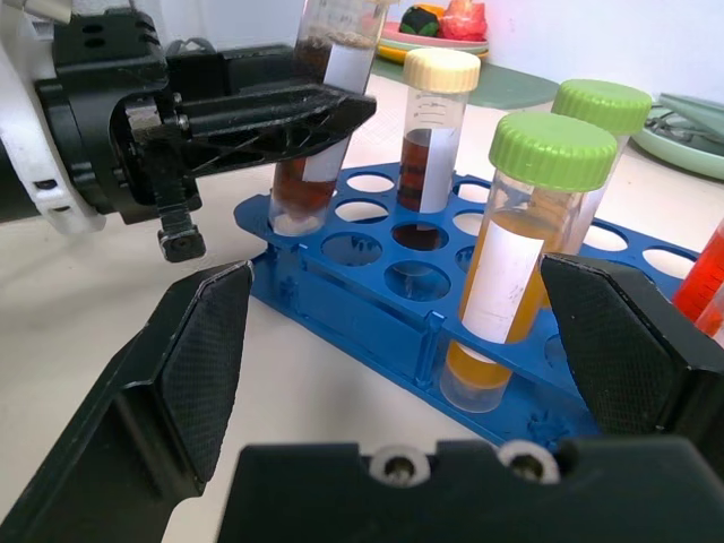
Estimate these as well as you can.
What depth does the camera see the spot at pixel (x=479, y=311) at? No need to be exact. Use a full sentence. Looking through the camera, the spot at pixel (x=479, y=311) is about 15 cm away.
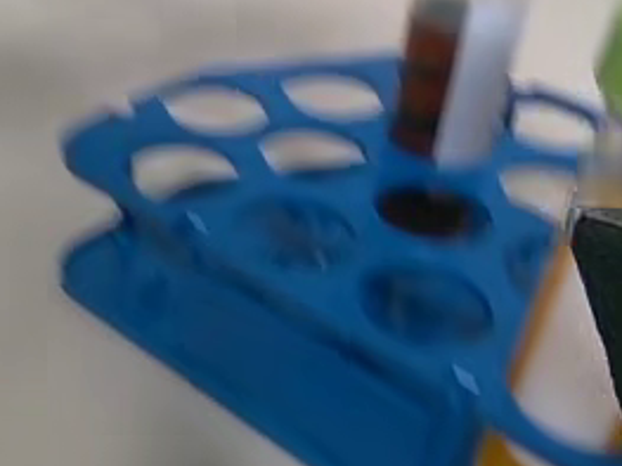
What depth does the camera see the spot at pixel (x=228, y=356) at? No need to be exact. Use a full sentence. Looking through the camera, the spot at pixel (x=228, y=356) is about 22 cm away.
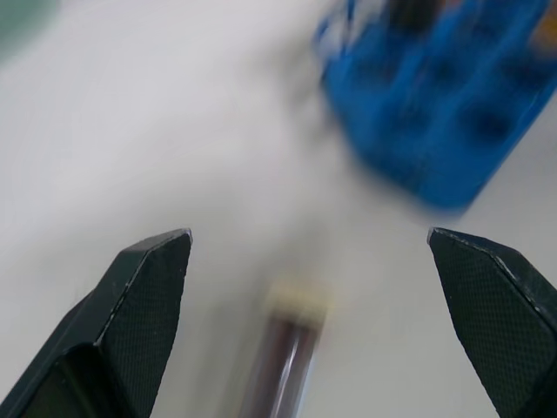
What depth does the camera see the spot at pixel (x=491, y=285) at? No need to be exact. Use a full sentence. Looking through the camera, the spot at pixel (x=491, y=285) is about 7 cm away.
